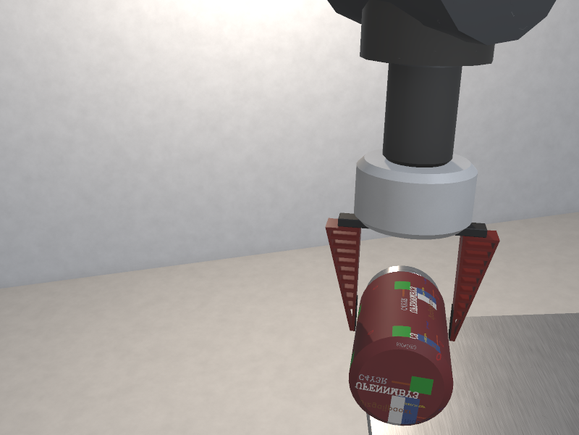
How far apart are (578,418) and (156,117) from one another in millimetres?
2300

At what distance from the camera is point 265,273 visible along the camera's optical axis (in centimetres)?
297.4

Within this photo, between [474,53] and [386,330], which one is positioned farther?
[386,330]

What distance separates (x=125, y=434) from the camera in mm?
2078

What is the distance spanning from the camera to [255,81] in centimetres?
281.3

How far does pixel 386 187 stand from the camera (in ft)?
1.364

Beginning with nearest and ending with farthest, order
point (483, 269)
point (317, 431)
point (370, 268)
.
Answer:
1. point (483, 269)
2. point (317, 431)
3. point (370, 268)

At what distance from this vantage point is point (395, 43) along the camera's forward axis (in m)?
0.385

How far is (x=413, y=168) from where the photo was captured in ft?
1.382

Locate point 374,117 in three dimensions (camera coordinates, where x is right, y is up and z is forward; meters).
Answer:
(0.388, 0.457, 2.970)

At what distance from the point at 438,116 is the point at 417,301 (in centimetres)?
14.0

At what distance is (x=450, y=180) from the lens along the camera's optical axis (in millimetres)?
410

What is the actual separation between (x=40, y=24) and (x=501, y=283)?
2168 millimetres

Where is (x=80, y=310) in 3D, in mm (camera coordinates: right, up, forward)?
(-891, -397, 2778)

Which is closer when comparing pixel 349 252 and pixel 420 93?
pixel 420 93

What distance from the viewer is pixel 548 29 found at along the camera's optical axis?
115.88 inches

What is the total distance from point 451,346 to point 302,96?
2.051m

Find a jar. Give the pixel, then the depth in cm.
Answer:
[401,349], 42.0 cm
